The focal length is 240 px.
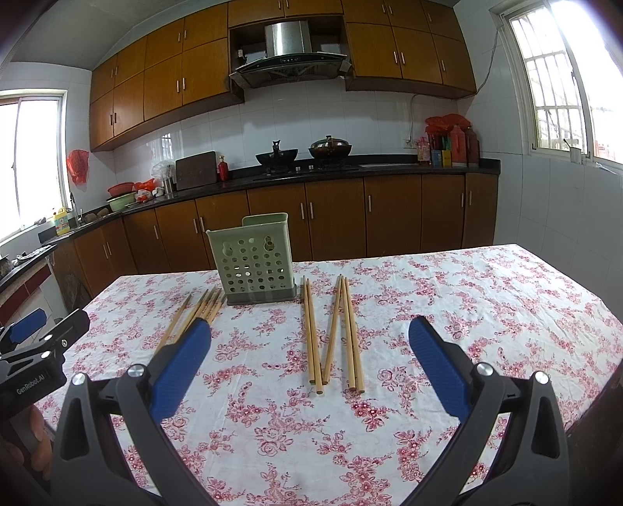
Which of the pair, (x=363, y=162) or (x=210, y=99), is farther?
(x=363, y=162)

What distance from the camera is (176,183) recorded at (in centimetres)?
192.4

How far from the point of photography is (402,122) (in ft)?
5.882

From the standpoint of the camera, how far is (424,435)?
0.159 meters

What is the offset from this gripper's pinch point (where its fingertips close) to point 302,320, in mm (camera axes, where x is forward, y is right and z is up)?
(229, -13, -66)

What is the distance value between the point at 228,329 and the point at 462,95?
245.2cm

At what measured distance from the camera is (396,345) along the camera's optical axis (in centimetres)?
28.5

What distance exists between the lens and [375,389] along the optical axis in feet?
0.742

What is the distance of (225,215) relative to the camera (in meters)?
1.530

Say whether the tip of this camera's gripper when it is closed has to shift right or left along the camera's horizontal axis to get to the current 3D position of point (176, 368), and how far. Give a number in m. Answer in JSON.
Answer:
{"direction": "left", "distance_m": 0.055}

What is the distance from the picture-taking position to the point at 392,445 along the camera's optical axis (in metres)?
0.158

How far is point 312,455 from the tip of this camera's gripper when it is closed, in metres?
0.150

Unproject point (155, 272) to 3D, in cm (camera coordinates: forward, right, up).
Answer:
(169.3, -128.8, -15.2)

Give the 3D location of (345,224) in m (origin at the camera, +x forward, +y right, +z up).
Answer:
(1.568, 0.232, 0.193)

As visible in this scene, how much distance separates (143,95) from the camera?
4.306 feet

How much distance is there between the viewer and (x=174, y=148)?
1860 mm

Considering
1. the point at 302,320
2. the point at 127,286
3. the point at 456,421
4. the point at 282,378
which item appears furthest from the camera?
the point at 127,286

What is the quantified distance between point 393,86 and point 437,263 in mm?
1790

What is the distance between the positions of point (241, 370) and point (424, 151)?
213.9 cm

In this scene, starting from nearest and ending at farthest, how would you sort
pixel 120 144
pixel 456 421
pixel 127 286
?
pixel 456 421 < pixel 127 286 < pixel 120 144

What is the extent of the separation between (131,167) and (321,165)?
2.017 meters

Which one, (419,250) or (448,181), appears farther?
(419,250)

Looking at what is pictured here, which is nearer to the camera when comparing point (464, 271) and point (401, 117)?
point (464, 271)

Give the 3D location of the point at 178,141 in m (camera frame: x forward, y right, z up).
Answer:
(1.838, -1.252, 1.067)

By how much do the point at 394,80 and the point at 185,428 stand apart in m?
2.092

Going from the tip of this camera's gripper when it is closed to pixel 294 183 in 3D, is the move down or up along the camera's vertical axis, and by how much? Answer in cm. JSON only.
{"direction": "up", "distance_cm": 48.1}

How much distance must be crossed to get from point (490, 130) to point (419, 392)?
6.959 ft
